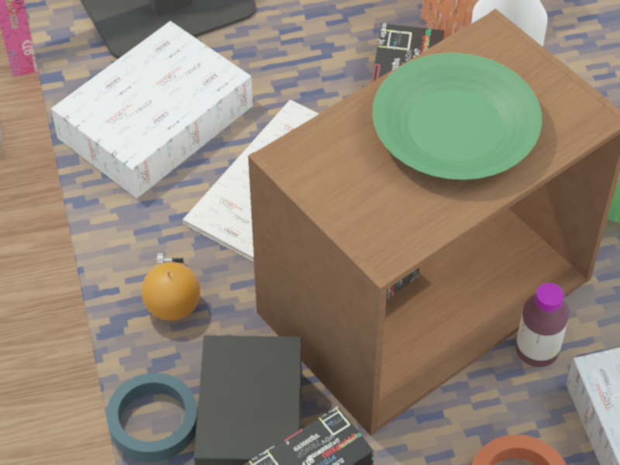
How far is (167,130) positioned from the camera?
1810 mm

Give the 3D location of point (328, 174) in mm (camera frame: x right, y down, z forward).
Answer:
(19, -59, 1466)

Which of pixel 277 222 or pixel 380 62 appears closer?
pixel 277 222

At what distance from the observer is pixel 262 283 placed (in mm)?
1645

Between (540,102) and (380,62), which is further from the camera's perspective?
(380,62)

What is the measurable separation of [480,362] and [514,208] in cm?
22.3

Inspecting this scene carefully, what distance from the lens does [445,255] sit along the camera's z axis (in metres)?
1.754

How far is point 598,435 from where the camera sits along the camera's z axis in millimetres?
1574

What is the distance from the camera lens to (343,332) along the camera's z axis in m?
1.517

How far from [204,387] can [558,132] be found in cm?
47.0

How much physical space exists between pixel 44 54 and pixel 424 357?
706 mm

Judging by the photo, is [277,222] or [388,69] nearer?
[277,222]

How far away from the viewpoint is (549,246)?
5.780ft

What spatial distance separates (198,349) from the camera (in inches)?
66.26

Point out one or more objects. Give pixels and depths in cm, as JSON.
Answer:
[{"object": "bolt", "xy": [170, 260], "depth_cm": 174.6}]

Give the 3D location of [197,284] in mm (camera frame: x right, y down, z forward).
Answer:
(-133, 61, 1685)

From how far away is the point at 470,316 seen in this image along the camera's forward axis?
170.0 cm

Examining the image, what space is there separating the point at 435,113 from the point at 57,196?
1.562 m
